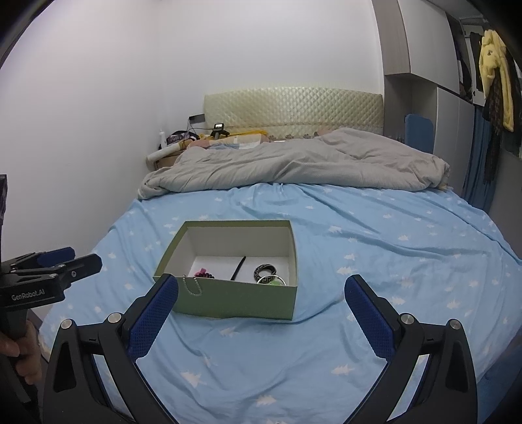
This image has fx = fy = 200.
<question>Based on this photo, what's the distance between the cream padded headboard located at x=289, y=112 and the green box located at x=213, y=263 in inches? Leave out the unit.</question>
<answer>63.4</answer>
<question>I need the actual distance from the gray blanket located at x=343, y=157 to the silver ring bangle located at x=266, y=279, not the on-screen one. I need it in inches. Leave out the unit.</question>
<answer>34.5</answer>
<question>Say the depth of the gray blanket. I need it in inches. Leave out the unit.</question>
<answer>39.4</answer>
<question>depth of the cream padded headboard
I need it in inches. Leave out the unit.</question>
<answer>63.5</answer>
